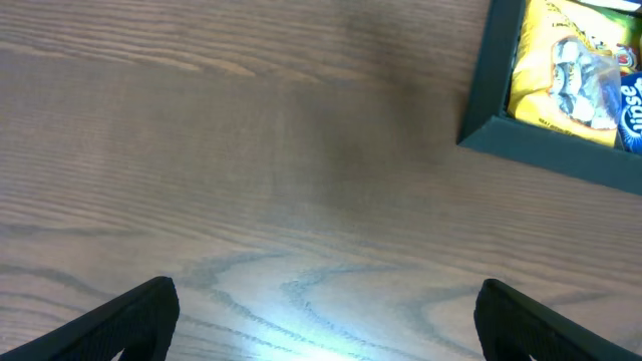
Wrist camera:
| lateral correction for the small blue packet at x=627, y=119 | Right. |
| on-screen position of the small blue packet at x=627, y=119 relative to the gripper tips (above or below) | Above. |
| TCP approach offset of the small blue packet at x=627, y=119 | 20 centimetres. |
